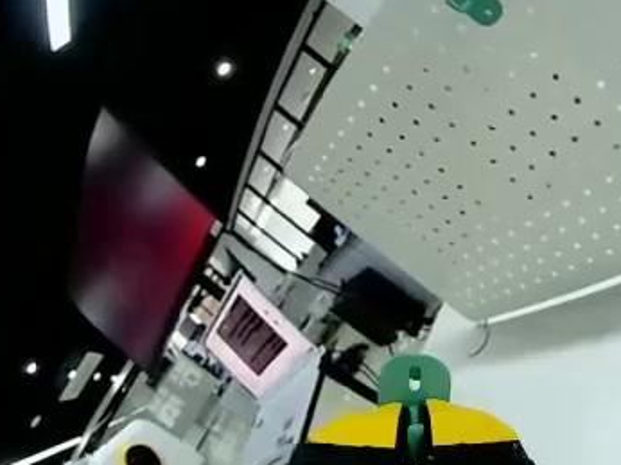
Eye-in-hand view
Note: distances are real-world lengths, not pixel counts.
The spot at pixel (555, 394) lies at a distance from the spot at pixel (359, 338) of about 338.6 cm.
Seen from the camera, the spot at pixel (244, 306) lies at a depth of 84.9 cm.
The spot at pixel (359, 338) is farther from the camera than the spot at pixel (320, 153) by 312.6 cm.
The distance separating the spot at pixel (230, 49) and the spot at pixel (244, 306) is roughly 338.0 cm.
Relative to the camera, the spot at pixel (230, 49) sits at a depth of 349.1 cm.
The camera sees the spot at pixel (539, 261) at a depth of 36.4 cm.
